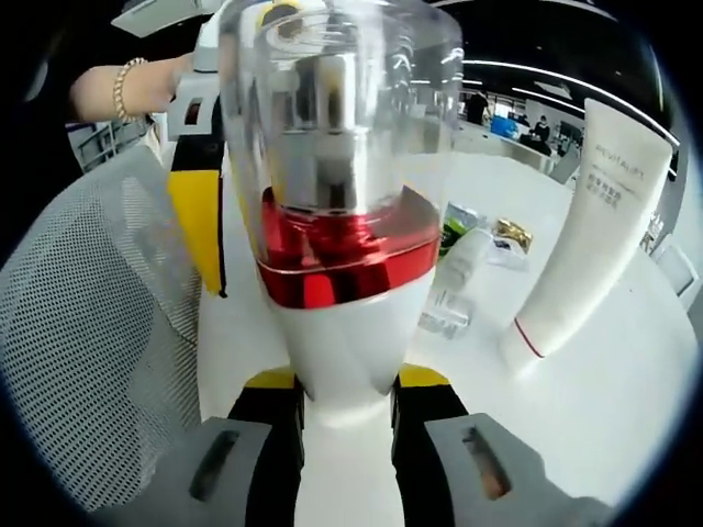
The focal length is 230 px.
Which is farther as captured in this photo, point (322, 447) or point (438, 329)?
point (438, 329)

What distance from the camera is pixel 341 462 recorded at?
98mm

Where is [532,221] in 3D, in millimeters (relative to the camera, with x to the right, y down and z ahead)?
(337, -79, 323)

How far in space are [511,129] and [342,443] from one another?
2.88m

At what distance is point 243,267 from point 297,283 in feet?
0.68

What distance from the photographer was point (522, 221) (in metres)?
0.32

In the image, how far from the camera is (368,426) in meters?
0.12

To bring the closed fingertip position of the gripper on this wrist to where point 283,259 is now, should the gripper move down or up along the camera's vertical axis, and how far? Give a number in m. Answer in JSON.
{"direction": "up", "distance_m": 0.056}

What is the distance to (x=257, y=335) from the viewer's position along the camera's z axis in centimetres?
16.9

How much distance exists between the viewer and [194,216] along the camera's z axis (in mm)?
99

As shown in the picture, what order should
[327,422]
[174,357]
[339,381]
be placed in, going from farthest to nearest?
[174,357] → [327,422] → [339,381]

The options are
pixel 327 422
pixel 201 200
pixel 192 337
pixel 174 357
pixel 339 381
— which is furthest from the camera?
pixel 192 337

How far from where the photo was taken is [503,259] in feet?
0.77

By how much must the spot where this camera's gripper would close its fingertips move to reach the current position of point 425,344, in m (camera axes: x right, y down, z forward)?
(0.047, 0.005, 0.034)

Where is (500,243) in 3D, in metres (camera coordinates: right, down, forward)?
(0.202, -0.028, 0.261)

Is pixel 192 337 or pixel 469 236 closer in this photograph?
pixel 192 337

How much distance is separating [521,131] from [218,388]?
3020 millimetres

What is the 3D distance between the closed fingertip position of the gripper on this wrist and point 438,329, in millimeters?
74

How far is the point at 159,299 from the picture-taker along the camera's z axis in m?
0.18

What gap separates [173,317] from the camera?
0.18 metres

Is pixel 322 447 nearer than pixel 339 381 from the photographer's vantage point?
No

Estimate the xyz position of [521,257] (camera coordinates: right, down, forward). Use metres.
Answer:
(0.222, -0.009, 0.239)

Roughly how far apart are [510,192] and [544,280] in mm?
450

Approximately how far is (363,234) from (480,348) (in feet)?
0.53

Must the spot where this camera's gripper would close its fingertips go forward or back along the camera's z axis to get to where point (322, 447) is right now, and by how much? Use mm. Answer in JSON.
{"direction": "back", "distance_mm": 22}

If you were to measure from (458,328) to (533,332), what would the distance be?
56 mm

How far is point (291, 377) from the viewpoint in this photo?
0.09 metres
